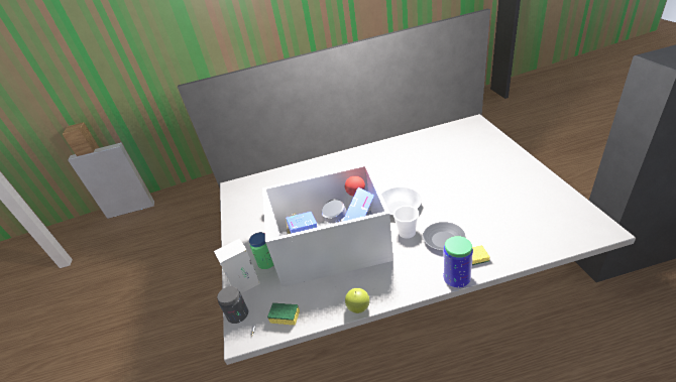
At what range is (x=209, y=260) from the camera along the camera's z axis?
8.886 feet

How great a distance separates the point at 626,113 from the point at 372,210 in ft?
3.689

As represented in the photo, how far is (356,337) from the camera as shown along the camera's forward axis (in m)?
2.076

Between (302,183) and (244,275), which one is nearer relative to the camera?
(244,275)

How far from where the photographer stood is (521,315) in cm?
204.0

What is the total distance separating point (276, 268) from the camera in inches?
52.25

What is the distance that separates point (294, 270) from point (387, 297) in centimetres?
32.3

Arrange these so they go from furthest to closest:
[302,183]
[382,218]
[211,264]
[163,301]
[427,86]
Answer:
[211,264], [163,301], [427,86], [302,183], [382,218]

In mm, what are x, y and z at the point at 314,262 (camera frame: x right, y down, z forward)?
(-81, 241, 1342)

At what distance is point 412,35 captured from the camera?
1807mm

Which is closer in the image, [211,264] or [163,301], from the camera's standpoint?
[163,301]

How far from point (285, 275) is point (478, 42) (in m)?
1.382

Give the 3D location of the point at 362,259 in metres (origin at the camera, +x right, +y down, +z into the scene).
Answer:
(0.083, 0.236, 1.374)

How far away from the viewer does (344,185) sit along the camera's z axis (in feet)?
5.059

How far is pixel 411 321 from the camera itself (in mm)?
2107

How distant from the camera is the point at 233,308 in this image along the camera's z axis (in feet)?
4.064

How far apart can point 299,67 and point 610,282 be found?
1.919 meters
